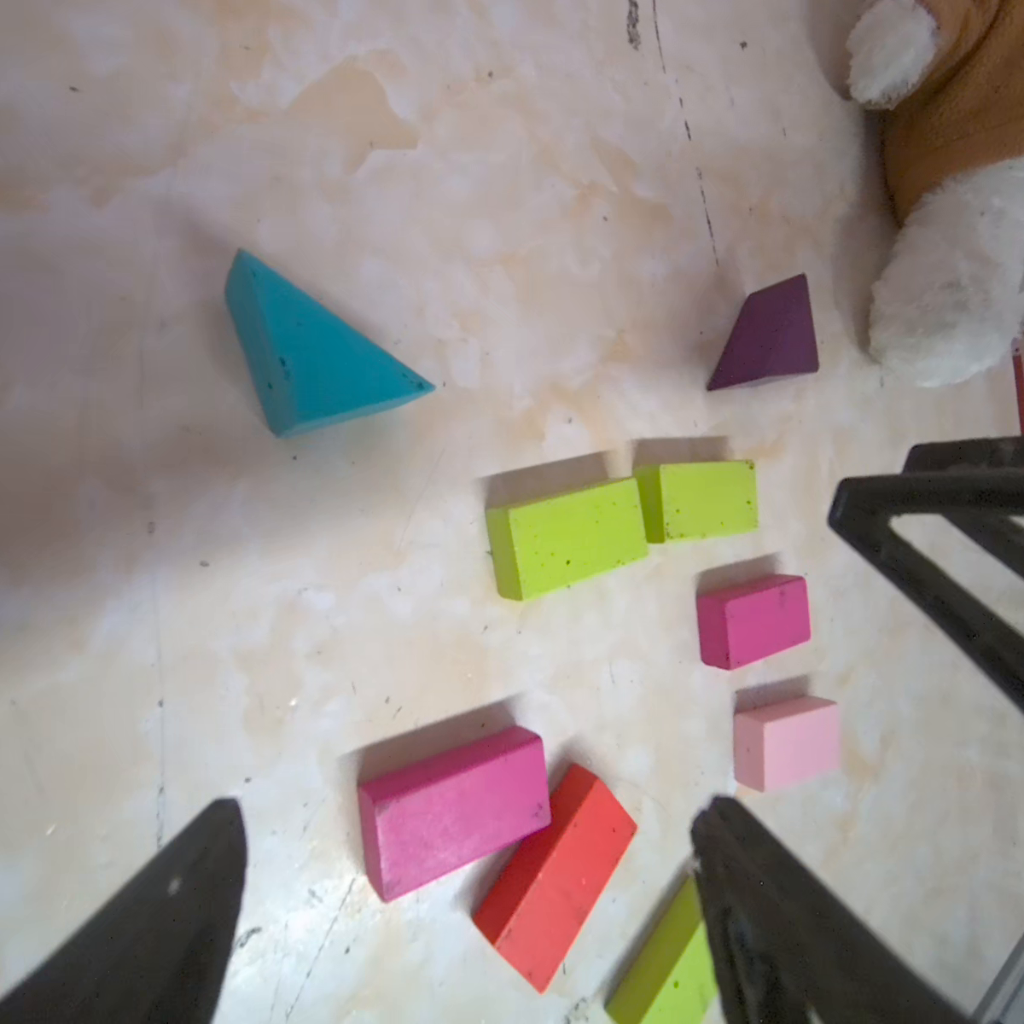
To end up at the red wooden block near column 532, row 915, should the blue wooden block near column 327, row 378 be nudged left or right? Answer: right
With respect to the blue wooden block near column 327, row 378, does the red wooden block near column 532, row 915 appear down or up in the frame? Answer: down
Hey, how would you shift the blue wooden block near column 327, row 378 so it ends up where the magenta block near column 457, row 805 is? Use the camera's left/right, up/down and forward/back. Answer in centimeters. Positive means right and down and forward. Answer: (+3.2, +11.5, +3.1)
